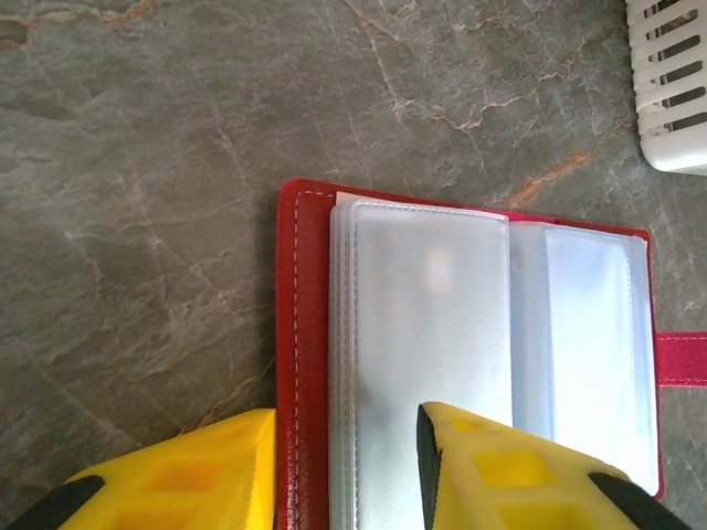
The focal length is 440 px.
Is the distance from the camera to the point at (362, 401) smaller than the distance from the camera to the point at (528, 277)? (yes/no)
Answer:
yes
What's the distance from my viewpoint to the point at (56, 203), in millimeters? Just the number.
Answer:
79
Distance between the point at (362, 401) and the point at (576, 126) please
Use millimeters. Just the number.
Answer:
136
Work out how far the point at (23, 509) is from the camera's viewpoint. Use millimeters. Just the number.
Answer:
74
Where along the depth axis is the point at (308, 484), counting from the camera, in millimeters? Just the number.
Answer:
91
Who's closer to the camera, the point at (465, 475) or the point at (576, 126)?
Answer:
point at (465, 475)
